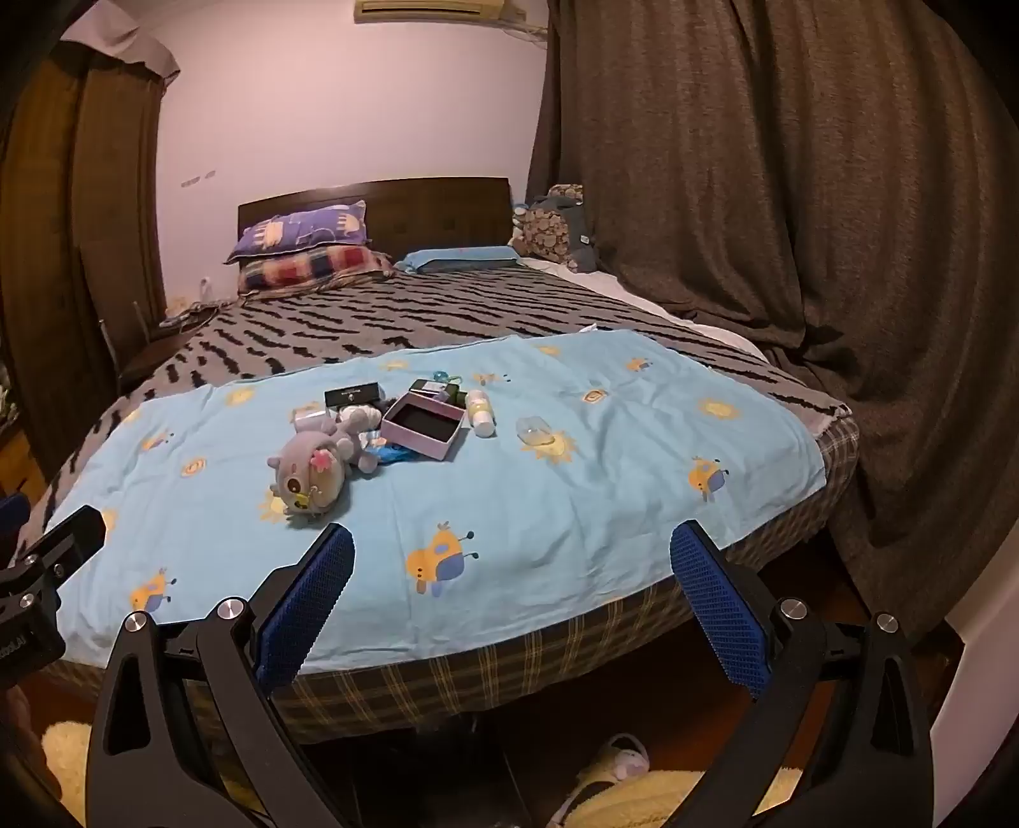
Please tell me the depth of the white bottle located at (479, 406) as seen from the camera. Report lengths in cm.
47

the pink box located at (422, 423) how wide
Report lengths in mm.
84

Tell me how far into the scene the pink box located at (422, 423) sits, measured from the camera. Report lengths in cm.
44

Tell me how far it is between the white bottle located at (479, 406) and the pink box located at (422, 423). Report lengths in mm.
73

